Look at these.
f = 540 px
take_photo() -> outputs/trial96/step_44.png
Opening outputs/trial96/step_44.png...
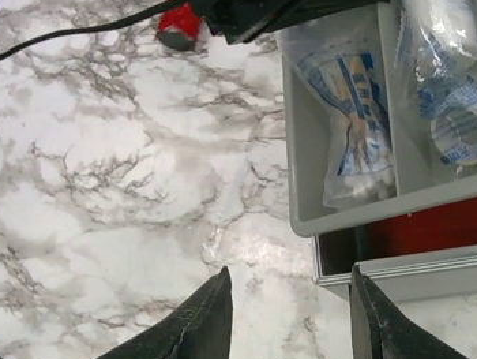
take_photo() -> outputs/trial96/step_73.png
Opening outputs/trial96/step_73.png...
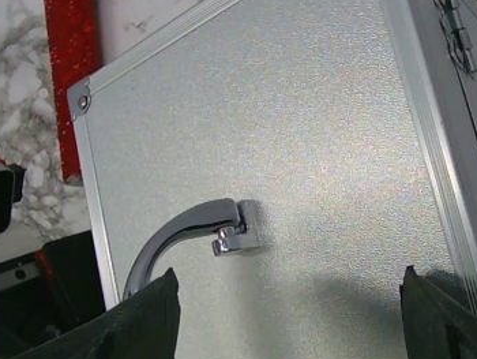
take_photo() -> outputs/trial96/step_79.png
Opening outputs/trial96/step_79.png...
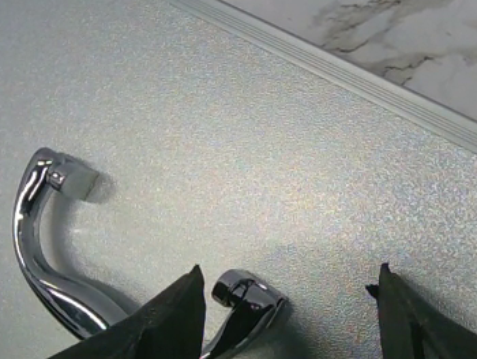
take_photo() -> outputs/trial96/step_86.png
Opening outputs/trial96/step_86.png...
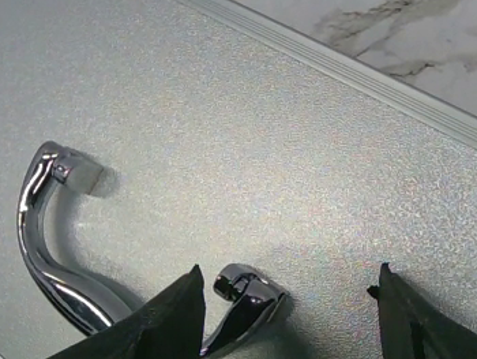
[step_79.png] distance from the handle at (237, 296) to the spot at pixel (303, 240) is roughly 0.025 meters
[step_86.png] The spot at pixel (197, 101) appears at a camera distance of 0.181 meters.
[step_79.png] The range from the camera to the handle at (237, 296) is 0.153 meters.
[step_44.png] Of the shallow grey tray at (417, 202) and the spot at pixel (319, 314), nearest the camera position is the shallow grey tray at (417, 202).
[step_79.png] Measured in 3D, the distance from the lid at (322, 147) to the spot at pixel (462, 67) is 0.187 meters.
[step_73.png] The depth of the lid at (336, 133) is 0.164 meters.
